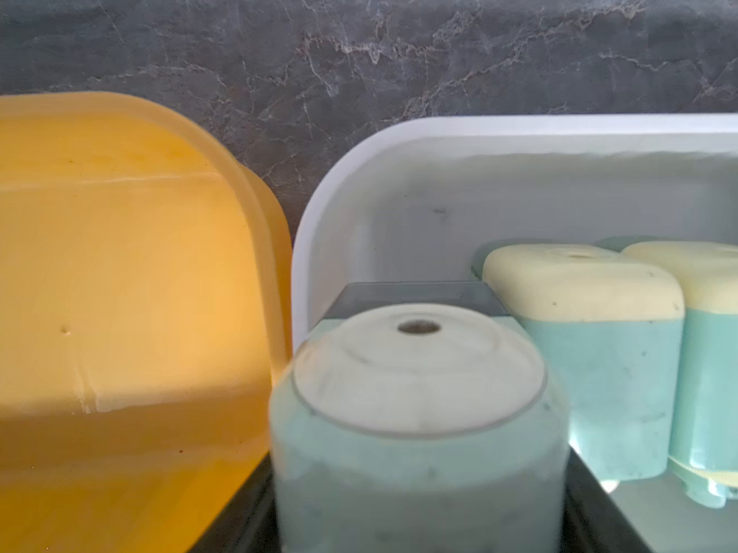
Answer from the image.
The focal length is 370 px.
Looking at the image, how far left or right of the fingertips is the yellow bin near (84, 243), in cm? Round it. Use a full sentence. With respect to the gripper tips, the lateral displacement of the yellow bin near (84, 243) is 15 centimetres to the left.
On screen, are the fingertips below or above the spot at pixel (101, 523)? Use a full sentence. The fingertips appear above the spot at pixel (101, 523) in the photo.
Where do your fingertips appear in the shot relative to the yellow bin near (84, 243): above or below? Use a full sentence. In the shot, the fingertips are below the yellow bin near (84, 243).
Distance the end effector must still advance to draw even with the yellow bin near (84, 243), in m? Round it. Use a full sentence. Only counting the approach direction, the yellow bin near (84, 243) is forward of the fingertip plane by 0.09 metres.
